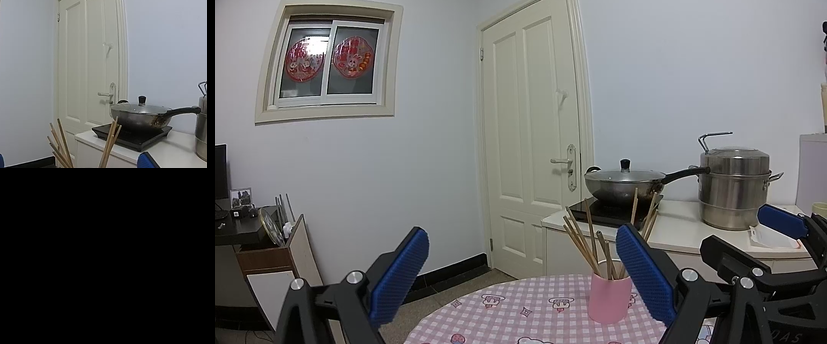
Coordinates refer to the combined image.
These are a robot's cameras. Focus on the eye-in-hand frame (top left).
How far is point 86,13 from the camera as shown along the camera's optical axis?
147.6cm

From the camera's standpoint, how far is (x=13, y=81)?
1529mm

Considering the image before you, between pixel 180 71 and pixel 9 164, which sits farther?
pixel 9 164

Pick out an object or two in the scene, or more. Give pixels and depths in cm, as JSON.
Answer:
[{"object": "closed door", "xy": [92, 64], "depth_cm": 142.2}, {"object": "lidded wok", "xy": [141, 116], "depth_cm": 68.0}, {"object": "white counter", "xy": [193, 162], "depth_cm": 50.7}]

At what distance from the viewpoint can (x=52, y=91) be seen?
6.050 ft

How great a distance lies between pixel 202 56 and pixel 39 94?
1569mm

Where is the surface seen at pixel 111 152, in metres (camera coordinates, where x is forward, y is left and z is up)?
(0.624, -0.037, -0.266)

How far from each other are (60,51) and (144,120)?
1.356 m

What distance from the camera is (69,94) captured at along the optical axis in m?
1.660

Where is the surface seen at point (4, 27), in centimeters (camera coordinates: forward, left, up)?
(145.0, 97.4, 61.6)

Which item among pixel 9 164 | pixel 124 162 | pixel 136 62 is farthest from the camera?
pixel 9 164

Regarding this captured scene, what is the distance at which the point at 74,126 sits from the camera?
1.597m

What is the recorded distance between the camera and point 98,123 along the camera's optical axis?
4.509ft

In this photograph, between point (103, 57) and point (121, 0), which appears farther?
point (103, 57)

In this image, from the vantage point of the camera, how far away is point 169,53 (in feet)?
3.155

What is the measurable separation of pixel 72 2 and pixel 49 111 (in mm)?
1230

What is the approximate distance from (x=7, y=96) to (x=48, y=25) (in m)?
0.928

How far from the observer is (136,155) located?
22.86 inches
